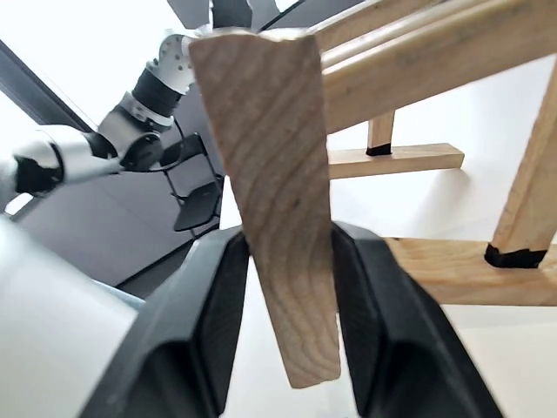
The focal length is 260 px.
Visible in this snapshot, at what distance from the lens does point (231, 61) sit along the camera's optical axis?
2.73 inches

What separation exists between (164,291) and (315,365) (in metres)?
0.094

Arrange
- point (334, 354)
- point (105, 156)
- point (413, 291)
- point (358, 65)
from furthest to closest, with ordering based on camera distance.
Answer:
point (105, 156) → point (334, 354) → point (358, 65) → point (413, 291)

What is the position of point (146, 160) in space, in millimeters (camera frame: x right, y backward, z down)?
(-200, -391, -91)

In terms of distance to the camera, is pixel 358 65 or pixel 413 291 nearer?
pixel 413 291

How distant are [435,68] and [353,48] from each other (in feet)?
0.097

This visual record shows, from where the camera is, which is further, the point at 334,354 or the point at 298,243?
the point at 334,354

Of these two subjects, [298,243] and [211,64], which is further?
[298,243]

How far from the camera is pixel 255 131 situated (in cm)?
7.7

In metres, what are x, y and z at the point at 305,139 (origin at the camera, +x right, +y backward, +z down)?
(0.007, -0.078, -0.025)

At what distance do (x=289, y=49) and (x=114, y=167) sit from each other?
0.386 metres

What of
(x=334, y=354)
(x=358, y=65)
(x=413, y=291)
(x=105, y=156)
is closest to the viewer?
(x=413, y=291)

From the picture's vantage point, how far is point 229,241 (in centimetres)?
8.2

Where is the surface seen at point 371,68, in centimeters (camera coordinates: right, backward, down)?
(2.8, -8.4, -4.9)

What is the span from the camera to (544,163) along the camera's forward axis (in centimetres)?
9.8

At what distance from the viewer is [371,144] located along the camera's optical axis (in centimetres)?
29.2

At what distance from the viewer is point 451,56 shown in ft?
0.263

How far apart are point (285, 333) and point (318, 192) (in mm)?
65

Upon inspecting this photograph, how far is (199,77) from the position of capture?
7.1 cm

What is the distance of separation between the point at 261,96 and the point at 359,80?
0.036 m

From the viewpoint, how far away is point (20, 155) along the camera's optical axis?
0.291 metres

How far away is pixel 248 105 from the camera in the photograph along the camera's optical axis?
0.074 m

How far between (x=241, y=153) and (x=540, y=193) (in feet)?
0.392
